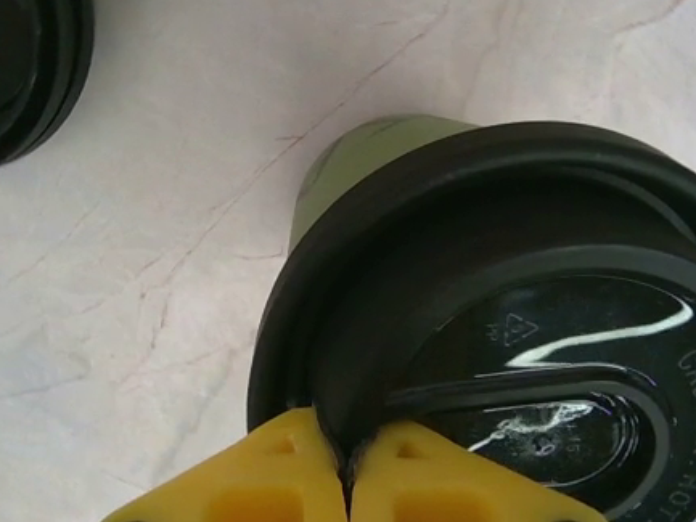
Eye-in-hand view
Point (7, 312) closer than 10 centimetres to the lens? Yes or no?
No.

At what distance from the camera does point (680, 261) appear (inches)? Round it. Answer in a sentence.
Along the camera's viewing axis, point (680, 261) is 3 inches out.

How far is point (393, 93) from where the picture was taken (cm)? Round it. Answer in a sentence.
In this image, the depth of point (393, 93) is roughly 20 centimetres.

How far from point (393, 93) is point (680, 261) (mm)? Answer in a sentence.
Going straight from point (680, 261) to point (393, 93) covers 131 millimetres.

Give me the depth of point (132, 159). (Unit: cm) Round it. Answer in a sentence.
In camera coordinates, point (132, 159) has a depth of 20 centimetres.

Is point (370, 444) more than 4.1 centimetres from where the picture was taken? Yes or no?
Yes.

